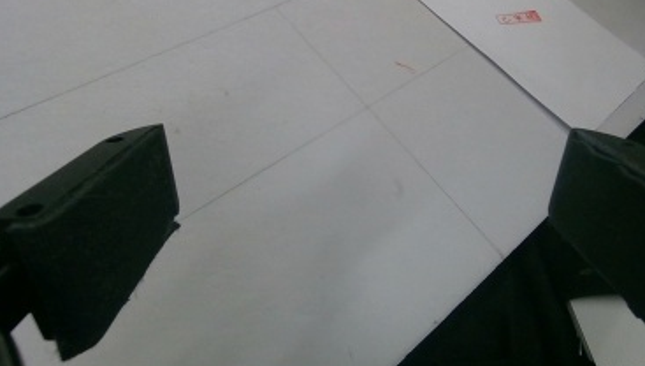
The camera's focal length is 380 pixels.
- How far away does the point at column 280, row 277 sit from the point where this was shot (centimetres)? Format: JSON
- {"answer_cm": 17.1}
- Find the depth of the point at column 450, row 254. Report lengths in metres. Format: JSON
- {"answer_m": 0.185}
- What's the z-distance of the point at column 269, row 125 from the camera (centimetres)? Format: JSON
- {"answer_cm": 20.3}
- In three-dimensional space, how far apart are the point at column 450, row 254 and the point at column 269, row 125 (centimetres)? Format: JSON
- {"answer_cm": 11.3}
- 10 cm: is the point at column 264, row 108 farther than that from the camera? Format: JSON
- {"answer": true}
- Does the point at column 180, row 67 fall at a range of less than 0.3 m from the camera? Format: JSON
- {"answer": true}
